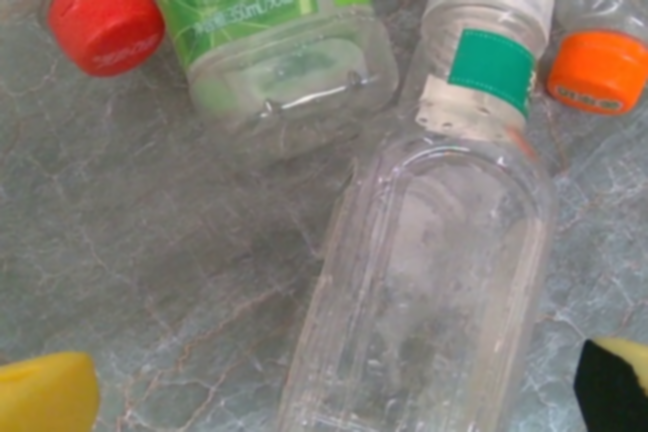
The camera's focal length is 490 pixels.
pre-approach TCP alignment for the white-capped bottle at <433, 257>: Right 2.4 cm, up 0.3 cm.
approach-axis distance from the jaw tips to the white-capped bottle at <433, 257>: 3.1 cm.
